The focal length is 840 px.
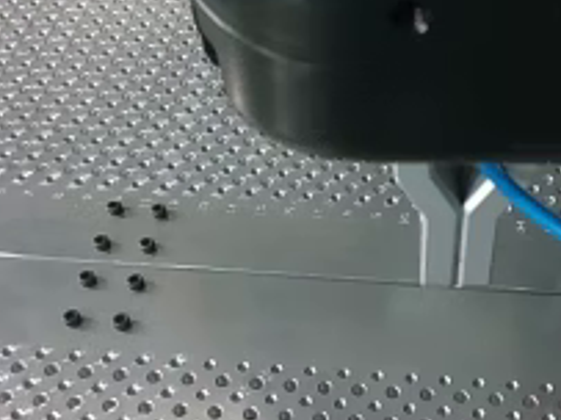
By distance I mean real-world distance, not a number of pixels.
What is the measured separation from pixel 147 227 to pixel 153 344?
9.4cm

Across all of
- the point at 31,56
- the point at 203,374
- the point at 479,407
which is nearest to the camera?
the point at 479,407

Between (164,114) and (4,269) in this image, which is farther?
(164,114)

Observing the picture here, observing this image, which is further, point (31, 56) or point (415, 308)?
point (31, 56)

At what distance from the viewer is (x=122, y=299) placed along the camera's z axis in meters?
0.545

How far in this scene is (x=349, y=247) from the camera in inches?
21.96

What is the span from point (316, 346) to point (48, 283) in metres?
0.178

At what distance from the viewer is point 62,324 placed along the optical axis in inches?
21.09

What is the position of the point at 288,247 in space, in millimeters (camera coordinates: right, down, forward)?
(6, 25, 562)

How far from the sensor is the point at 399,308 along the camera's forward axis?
522 mm

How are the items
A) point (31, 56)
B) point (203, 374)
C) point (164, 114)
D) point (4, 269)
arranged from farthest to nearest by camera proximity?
point (31, 56)
point (164, 114)
point (4, 269)
point (203, 374)

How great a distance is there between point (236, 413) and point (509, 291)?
18.6cm

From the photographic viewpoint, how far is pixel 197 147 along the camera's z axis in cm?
63.1

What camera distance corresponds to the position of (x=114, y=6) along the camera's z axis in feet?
2.471

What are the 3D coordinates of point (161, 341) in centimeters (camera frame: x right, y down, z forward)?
(-7.1, 7.9, 52.1)

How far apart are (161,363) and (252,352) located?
2.10 inches

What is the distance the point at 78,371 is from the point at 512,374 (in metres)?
0.255

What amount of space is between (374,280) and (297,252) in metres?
0.056

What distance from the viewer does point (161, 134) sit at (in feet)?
2.111

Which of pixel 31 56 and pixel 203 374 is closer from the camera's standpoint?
pixel 203 374

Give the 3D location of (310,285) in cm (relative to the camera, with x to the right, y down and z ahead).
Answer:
(1.9, 4.9, 53.8)

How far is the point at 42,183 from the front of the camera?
2.028 ft

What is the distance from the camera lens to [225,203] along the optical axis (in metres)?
0.593
